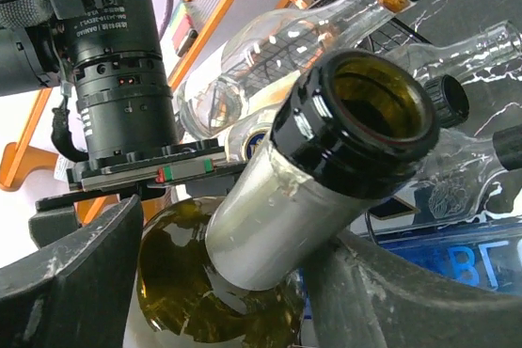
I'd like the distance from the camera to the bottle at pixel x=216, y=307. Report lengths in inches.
It's about 5.3 inches away.
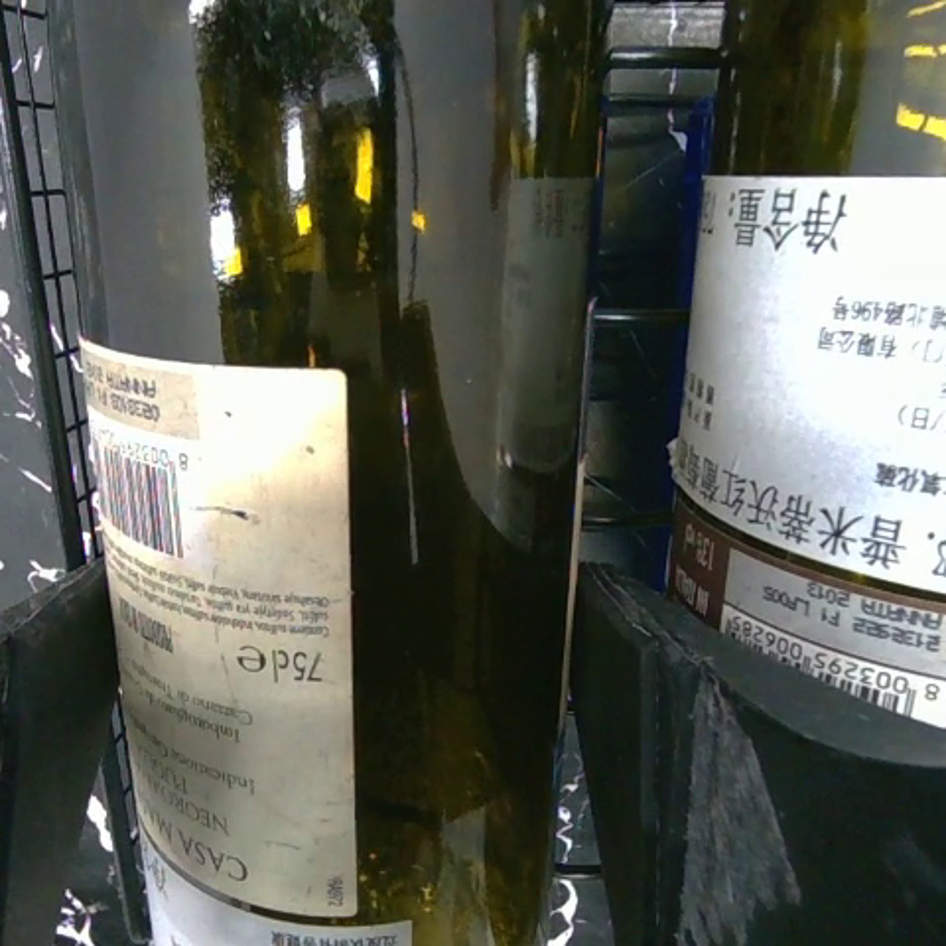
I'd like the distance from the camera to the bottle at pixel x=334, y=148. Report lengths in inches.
It's about 3.5 inches away.
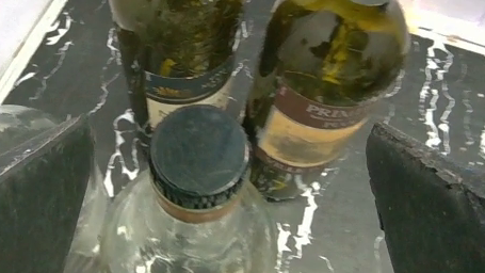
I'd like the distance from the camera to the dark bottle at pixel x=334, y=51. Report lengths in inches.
It's about 8.5 inches away.
